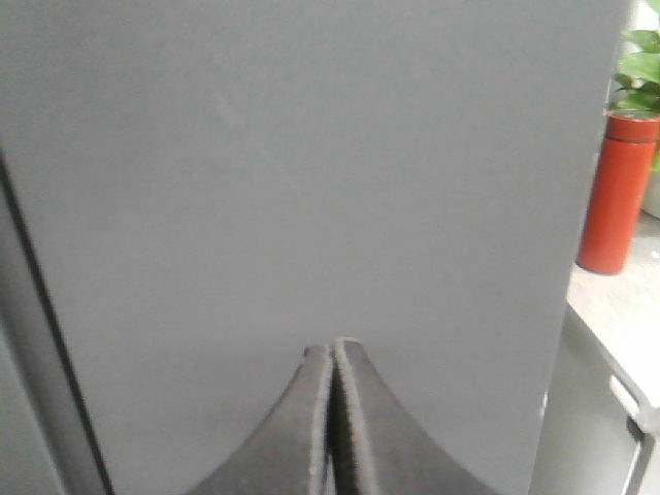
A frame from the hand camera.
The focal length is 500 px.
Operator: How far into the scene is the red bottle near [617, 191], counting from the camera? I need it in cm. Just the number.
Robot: 68.7
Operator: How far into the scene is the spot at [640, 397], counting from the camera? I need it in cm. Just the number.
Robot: 52.1
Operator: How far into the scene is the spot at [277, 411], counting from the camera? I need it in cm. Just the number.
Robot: 8.3
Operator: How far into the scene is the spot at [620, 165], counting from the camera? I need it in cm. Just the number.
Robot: 66.7
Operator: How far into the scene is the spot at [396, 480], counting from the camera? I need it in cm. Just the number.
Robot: 6.4
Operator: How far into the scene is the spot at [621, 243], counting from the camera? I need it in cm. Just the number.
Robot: 73.3
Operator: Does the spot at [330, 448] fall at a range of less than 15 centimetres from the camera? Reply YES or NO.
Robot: YES
